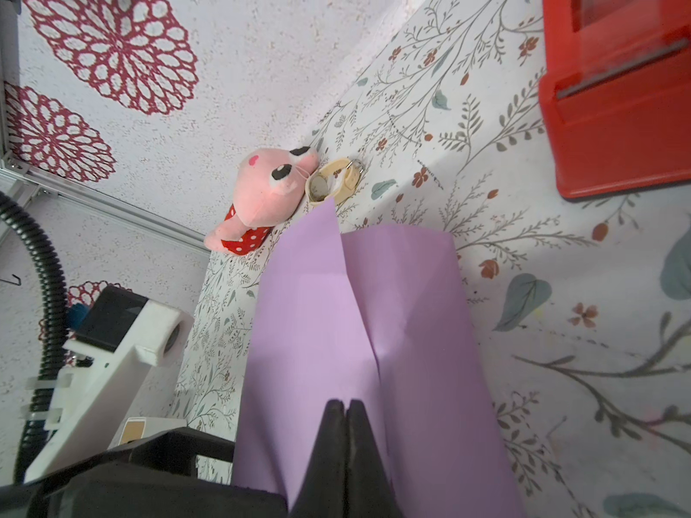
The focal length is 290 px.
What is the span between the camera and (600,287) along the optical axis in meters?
0.128

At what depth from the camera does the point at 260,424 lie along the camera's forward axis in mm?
157

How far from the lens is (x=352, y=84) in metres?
0.409

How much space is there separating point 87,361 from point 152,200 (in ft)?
2.113

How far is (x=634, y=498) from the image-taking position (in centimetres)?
10.4

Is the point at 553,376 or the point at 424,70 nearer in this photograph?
the point at 553,376

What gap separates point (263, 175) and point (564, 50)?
1.010ft

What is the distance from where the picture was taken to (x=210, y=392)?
17.33 inches

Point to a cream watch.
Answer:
(336, 179)

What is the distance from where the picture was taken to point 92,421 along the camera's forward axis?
148mm

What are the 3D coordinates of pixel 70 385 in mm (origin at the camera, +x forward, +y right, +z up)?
(156, -146, -63)

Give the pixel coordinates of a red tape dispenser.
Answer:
[652, 98]

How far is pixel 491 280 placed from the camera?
0.168 m

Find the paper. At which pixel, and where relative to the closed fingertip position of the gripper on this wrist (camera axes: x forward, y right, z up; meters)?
[361, 314], offset (0.024, 0.007, 0.027)

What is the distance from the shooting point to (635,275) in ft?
0.397

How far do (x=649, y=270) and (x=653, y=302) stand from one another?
0.013m

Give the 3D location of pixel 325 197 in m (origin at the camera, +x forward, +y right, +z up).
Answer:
(0.348, -0.023, 0.070)

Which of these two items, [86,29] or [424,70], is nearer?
[424,70]

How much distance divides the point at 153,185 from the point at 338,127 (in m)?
0.486

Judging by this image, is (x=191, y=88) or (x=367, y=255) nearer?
(x=367, y=255)
